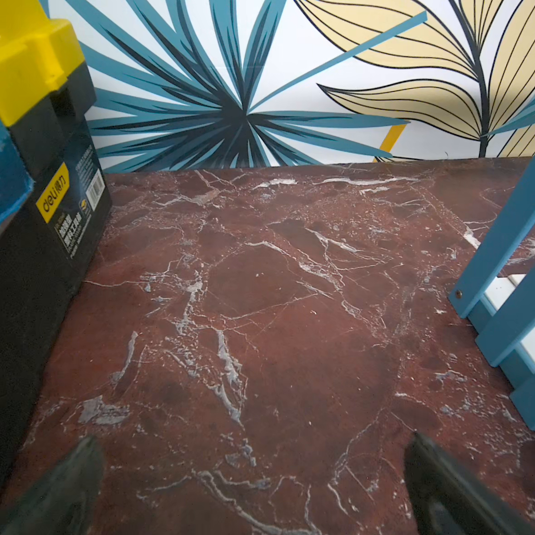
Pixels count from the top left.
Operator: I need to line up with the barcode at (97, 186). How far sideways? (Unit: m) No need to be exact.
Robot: Maybe 0.15 m left.
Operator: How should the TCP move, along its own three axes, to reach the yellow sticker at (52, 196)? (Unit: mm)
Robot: It's 144 mm left, 34 mm up and 156 mm forward.
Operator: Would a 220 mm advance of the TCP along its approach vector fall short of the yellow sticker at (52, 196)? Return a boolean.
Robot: false
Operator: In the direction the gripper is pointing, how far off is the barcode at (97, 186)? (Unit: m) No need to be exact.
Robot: Around 0.23 m to go.
